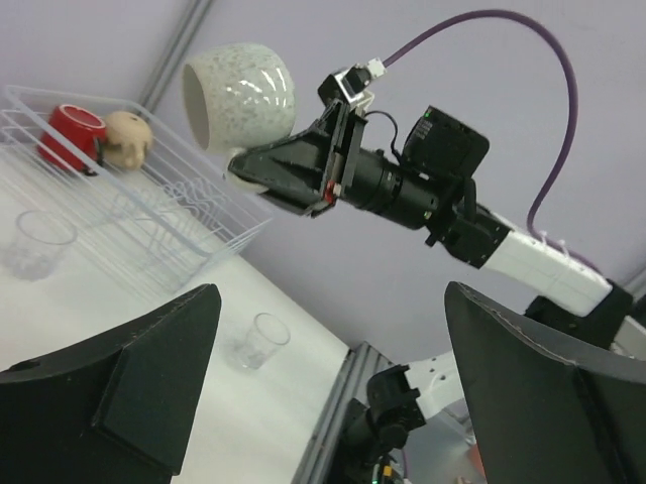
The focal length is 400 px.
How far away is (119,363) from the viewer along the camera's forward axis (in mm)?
82

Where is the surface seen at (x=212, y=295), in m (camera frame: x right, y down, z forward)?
(-0.042, 0.019, 0.142)

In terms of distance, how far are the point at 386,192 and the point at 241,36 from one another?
62.6 centimetres

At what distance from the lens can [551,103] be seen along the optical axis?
2.303 feet

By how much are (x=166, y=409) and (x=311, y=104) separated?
782 millimetres

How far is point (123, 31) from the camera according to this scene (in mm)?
721

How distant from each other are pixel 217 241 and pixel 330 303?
287mm

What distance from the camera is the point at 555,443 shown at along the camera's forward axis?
0.075 meters

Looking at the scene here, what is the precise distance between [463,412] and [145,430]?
3.058 feet

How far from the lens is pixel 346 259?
0.872m

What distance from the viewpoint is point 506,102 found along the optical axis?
2.362ft

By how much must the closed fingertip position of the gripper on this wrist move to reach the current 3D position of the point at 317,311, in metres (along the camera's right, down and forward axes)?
(-0.026, 0.140, 0.770)

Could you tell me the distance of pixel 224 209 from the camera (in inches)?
34.71

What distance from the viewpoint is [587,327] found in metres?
0.474

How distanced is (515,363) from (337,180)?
0.276m

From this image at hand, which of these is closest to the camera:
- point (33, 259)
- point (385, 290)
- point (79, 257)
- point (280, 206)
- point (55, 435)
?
point (55, 435)

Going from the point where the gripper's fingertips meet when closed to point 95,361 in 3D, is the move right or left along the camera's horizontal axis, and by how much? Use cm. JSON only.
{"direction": "left", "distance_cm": 4.7}

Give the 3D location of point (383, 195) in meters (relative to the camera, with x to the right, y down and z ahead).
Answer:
(0.053, -0.046, 0.379)

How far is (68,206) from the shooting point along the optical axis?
2.099ft

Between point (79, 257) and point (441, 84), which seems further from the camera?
point (441, 84)

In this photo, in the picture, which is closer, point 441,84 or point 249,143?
point 249,143

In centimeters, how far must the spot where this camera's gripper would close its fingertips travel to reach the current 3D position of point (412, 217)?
26.7

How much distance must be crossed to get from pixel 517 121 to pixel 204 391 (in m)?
0.695

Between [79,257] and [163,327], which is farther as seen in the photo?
[79,257]

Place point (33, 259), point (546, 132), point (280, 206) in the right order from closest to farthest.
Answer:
point (280, 206), point (33, 259), point (546, 132)

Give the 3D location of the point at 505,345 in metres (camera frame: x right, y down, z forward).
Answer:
(0.043, 0.025, 0.096)

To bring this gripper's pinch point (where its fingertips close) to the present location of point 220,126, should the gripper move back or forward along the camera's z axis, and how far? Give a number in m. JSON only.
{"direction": "forward", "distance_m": 0.169}
